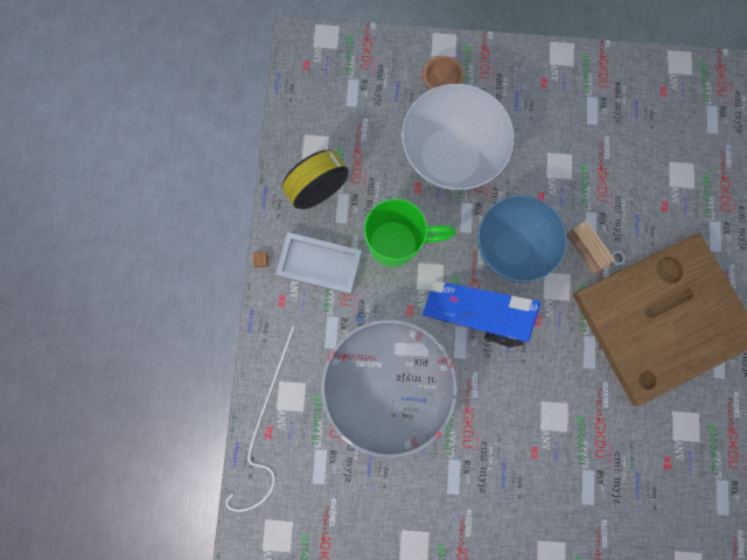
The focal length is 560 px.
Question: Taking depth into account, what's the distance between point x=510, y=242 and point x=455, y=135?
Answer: 16.6 centimeters.

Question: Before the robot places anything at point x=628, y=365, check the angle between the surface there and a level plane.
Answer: 0 deg.

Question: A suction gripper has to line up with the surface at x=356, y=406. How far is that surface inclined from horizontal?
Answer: 30 deg.

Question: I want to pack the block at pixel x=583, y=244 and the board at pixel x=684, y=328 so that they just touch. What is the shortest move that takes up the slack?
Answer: 1.3 centimeters.

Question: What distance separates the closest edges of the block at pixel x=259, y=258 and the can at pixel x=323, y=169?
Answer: 6.9 centimeters.

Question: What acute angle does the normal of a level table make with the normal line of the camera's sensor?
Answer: 9 deg.

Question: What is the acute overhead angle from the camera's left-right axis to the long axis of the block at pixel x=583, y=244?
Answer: 57 deg.

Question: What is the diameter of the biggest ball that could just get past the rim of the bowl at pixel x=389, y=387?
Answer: 15.3 centimeters.

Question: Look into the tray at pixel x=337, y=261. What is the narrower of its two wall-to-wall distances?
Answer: 4.5 centimeters.

